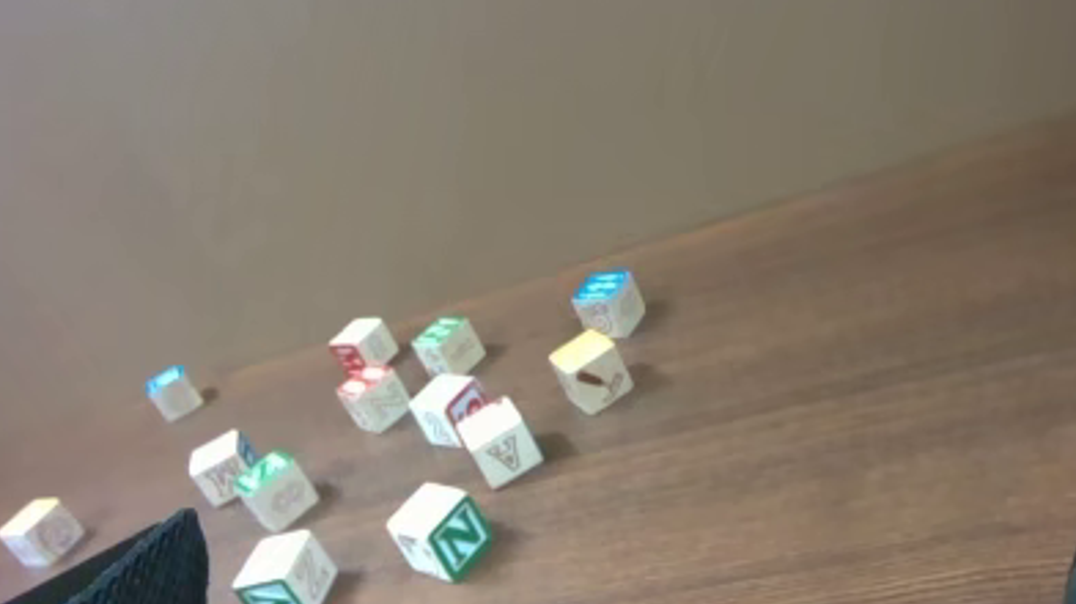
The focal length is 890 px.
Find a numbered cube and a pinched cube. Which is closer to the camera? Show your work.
Numbered cube: at (440, 531), depth ~ 40.2 cm
Pinched cube: at (586, 363), depth ~ 47.1 cm
Compare the depths: 40.2 < 47.1
Answer: numbered cube
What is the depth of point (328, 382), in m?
0.65
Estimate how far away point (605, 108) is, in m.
0.61
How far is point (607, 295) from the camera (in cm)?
53.3
